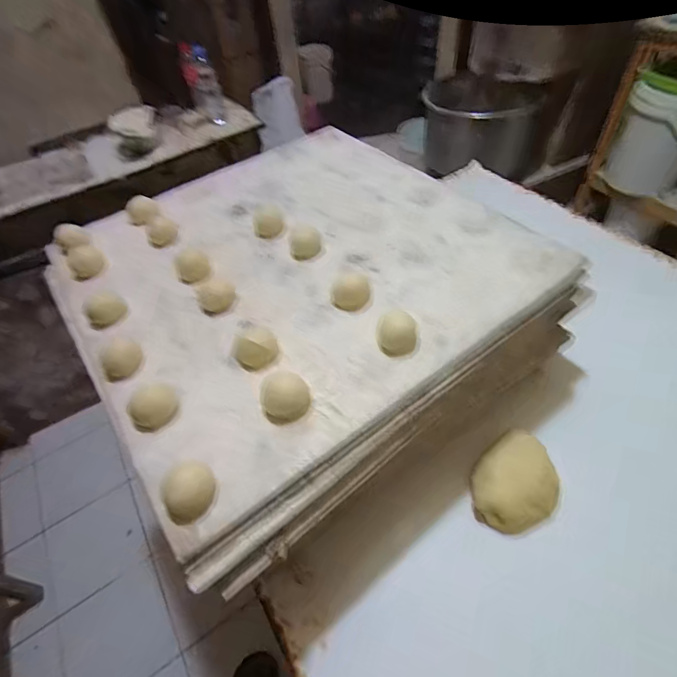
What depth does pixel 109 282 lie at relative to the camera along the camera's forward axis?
559mm

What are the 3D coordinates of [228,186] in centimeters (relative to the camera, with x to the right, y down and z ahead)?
(-20.3, -28.0, 73.9)

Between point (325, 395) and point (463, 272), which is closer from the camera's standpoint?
point (325, 395)

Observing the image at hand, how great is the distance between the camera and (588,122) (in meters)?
1.90

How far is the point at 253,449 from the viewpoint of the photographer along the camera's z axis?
1.321 feet

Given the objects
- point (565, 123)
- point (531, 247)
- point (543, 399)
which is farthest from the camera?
point (565, 123)

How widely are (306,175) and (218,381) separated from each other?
1.460 ft

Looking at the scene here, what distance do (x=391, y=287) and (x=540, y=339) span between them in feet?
0.76

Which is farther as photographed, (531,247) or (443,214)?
(443,214)

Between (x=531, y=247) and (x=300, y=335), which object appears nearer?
(x=300, y=335)

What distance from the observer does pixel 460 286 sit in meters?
0.51

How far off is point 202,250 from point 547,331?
514 millimetres

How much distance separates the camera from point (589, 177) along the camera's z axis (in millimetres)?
2040

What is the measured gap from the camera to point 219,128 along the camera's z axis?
5.470 ft

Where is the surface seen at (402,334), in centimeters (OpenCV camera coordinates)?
(7.3, -0.5, 45.7)

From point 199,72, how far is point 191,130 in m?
0.21

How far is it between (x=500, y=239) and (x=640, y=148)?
6.113ft

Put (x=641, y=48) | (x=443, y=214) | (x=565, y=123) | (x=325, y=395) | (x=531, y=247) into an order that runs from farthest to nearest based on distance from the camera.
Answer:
1. (x=565, y=123)
2. (x=641, y=48)
3. (x=443, y=214)
4. (x=531, y=247)
5. (x=325, y=395)

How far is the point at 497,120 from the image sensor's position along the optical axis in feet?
6.04

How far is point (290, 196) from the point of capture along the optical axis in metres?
0.69

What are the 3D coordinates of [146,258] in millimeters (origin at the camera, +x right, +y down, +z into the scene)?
(-288, -121, 604)

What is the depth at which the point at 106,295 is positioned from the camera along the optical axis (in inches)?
21.26

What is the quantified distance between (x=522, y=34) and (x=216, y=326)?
1961 millimetres
